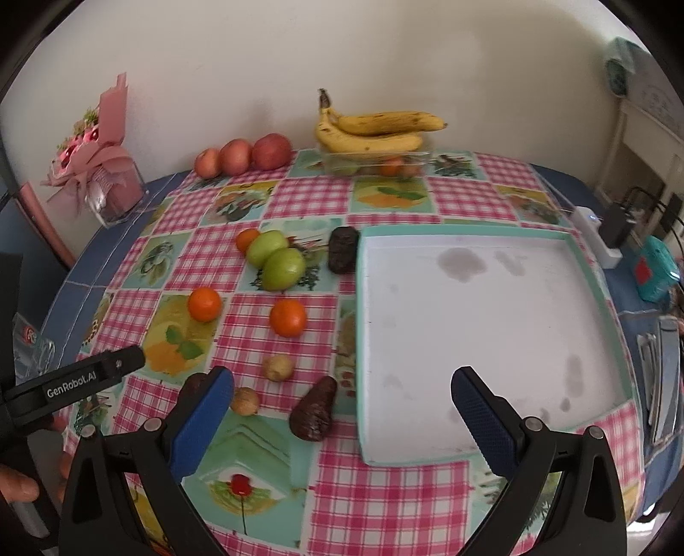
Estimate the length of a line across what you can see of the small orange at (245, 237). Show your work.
Real span ≈ 3.2 cm
Edges: (237, 249), (253, 228)
Span in pixels = √((253 - 237)² + (249 - 228)²) = 26 px
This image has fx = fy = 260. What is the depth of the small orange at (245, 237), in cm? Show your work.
Depth = focal length × real span / span in pixels = 260 × 3.2 / 26 = 32.0 cm
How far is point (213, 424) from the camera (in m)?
0.08
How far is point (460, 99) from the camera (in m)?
0.36
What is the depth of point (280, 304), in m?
0.24
